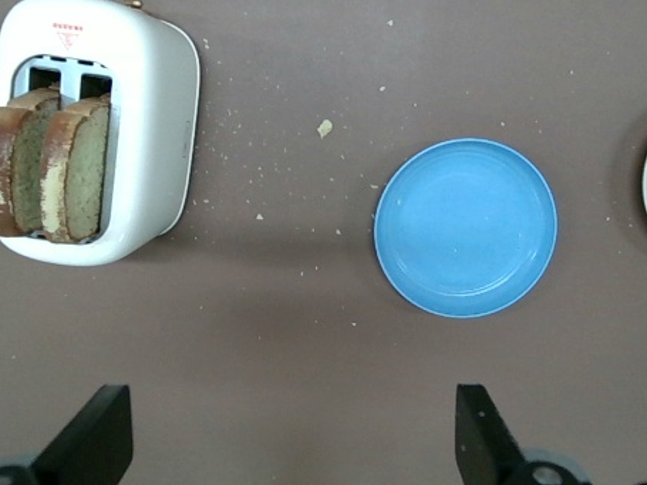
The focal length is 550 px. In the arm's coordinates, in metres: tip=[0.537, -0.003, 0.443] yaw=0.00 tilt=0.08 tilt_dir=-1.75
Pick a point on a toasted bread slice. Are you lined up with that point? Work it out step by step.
Toasted bread slice: at (17, 125)
Going straight down, the gripper lands at: (327, 175)
Gap right in the picture ≈ -0.211 m
Gap up in the picture ≈ 0.072 m
Picture right, in the arm's axes = (cos(yaw), sin(yaw)) = (cos(0.00), sin(0.00)) = (1.000, 0.000)
Picture up, in the arm's axes = (-sin(yaw), cos(yaw)) = (0.000, 1.000)
Move = gap right × picture right + gap up × picture up = -0.211 × (1.000, 0.000) + 0.072 × (0.000, 1.000) = (-0.211, 0.072) m
Target = tip + move = (0.537, -0.003) + (-0.211, 0.072) = (0.326, 0.069) m
Length of the move = √((-0.211)² + 0.072²) = 0.223 m
Lined up (within 0.02 m)? 0.223 ≥ 0.02, so no
